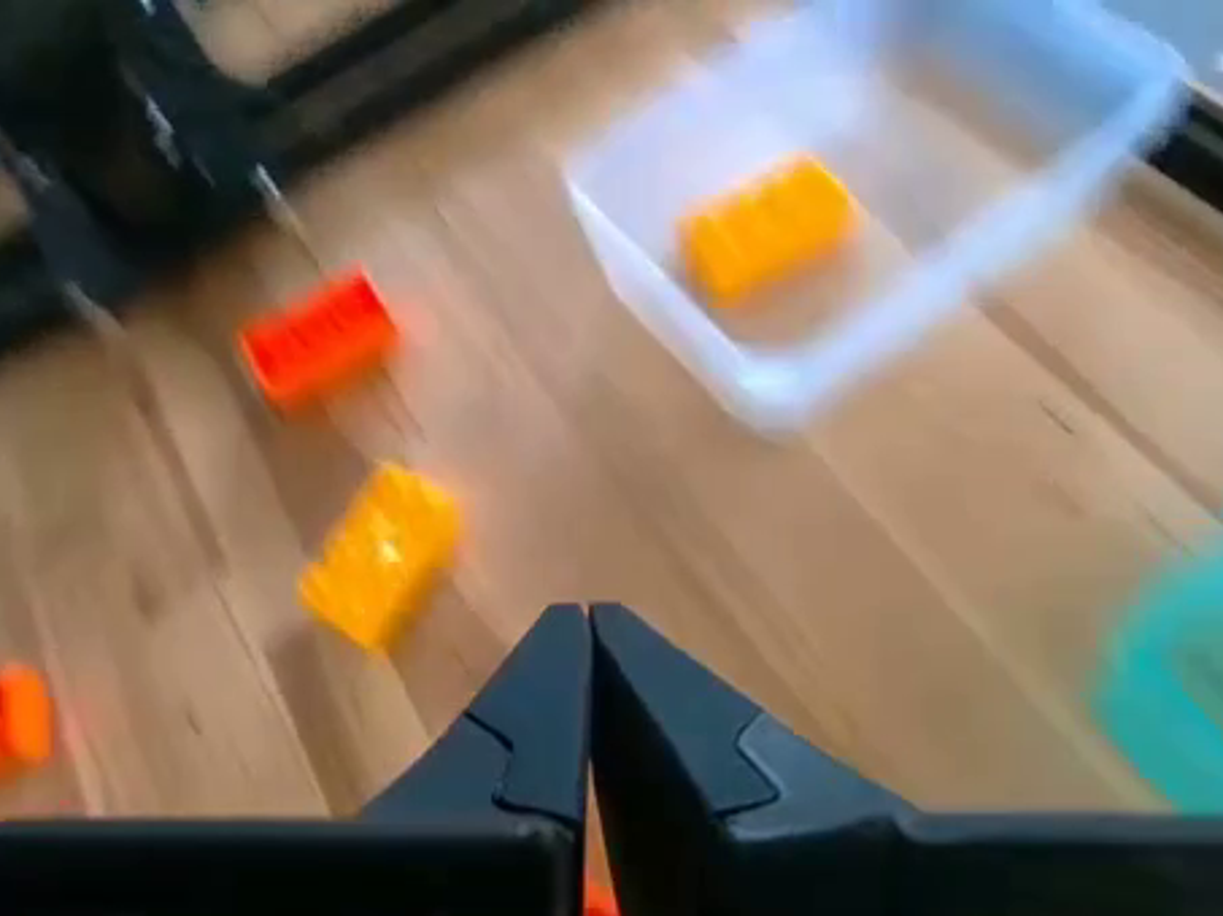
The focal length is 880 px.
The yellow block @ (392, 541) less wide than 0.03 m?
(A) Yes
(B) No

B

From the camera, how far is the yellow block @ (392, 541)?
(A) 0.334 m
(B) 0.157 m

A

how long the yellow block @ (392, 541) in real life
(A) 0.065 m
(B) 0.030 m

A

